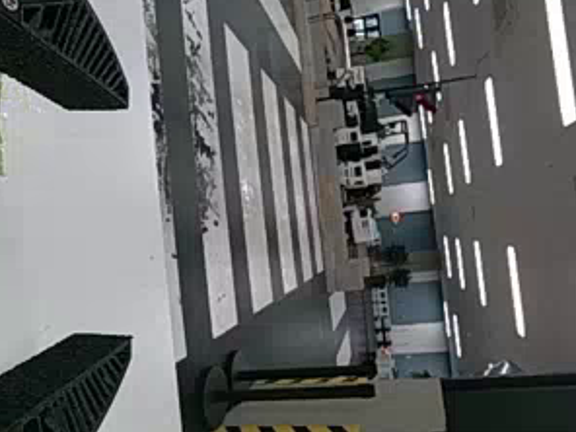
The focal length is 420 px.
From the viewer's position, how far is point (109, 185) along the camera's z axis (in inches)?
19.42

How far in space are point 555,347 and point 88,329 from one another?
17.588ft

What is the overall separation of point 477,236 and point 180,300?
7.167 meters

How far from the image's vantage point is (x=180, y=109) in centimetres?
237.1

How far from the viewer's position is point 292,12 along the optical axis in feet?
21.371

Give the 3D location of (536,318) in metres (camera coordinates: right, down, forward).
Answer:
(3.059, 1.262, 5.175)

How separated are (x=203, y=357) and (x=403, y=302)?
12629 mm

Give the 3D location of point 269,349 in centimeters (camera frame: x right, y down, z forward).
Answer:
(-15.2, 109.1, 344.4)

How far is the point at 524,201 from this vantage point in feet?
16.951

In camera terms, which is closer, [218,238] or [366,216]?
[218,238]

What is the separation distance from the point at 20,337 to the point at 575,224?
445.9cm

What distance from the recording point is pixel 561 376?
1.339 m

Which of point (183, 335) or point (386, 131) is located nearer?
point (183, 335)

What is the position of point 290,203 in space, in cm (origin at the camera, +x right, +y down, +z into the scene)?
(3.2, -14.2, 478.6)

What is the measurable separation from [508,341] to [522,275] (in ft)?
5.100

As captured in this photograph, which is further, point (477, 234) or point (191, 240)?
point (477, 234)

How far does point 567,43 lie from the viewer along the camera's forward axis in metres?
3.577

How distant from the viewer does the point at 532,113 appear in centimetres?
456.5

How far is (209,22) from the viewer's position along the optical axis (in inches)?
117.45

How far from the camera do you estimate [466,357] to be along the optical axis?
419.63 inches

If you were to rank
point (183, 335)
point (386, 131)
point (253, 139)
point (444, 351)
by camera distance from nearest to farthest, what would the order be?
point (183, 335), point (253, 139), point (386, 131), point (444, 351)

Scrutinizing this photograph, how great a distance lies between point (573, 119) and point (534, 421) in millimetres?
3186

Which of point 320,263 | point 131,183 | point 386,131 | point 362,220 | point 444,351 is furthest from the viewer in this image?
point 444,351
